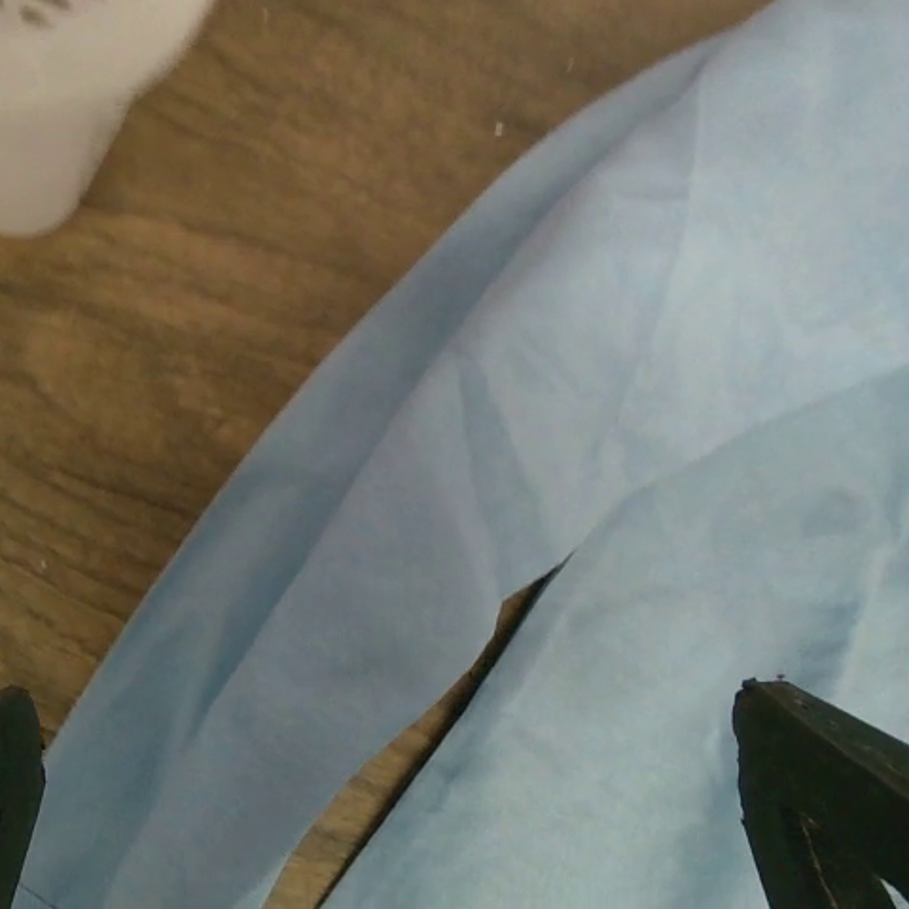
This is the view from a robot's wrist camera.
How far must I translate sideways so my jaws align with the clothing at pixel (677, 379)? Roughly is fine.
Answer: right by 8 centimetres
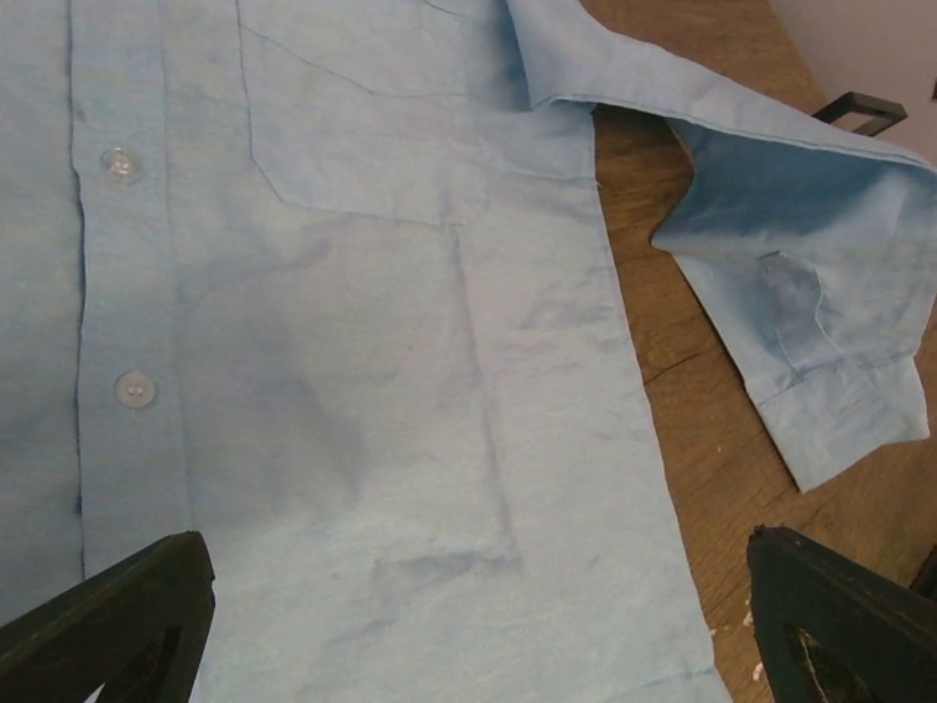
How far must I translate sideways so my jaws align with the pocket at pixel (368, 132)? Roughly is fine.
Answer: left by 5 centimetres
